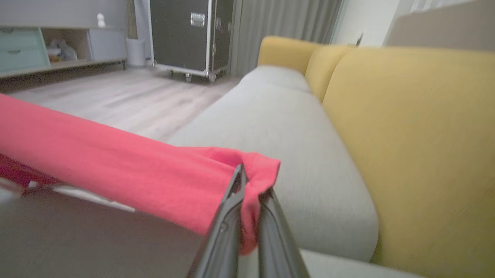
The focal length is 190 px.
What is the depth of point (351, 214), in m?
0.389
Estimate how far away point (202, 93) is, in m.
2.093
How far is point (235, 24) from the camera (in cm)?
292.4
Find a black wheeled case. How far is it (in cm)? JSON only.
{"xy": [190, 22], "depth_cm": 202.8}
